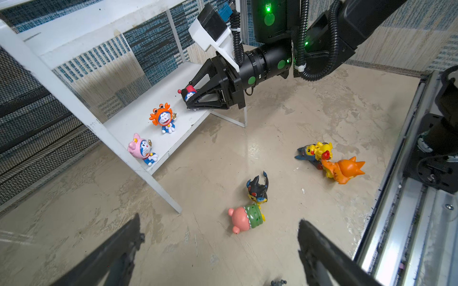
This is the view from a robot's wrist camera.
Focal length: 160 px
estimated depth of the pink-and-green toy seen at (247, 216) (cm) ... 30.3
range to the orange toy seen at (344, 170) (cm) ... 32.6
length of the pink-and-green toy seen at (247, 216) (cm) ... 6.0
